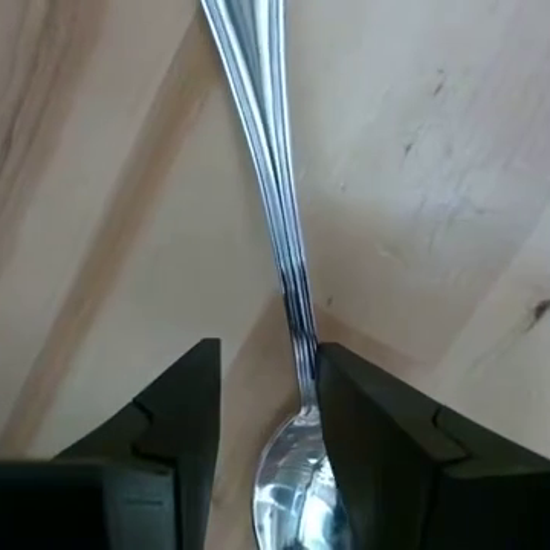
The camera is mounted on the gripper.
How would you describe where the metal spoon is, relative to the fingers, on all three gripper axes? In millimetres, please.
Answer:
right by 8 / down by 44 / forward by 1
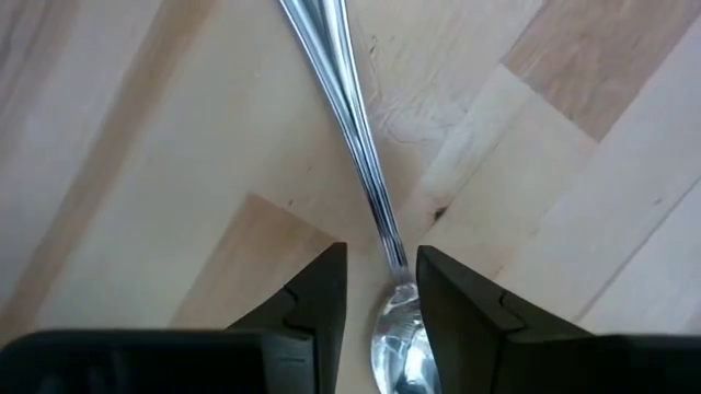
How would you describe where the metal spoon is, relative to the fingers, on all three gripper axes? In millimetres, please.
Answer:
right by 9 / down by 47 / forward by 1
